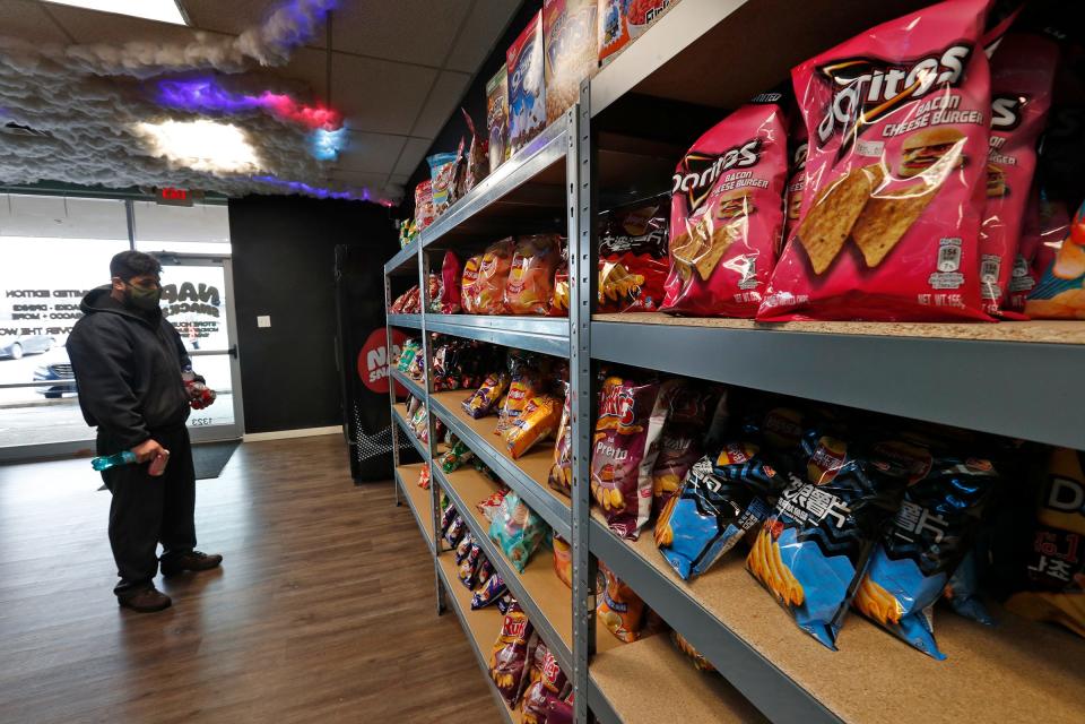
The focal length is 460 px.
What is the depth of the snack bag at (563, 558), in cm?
128.8
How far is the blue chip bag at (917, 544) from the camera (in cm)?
52.4
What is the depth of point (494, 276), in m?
1.484
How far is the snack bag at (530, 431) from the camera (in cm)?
136.7
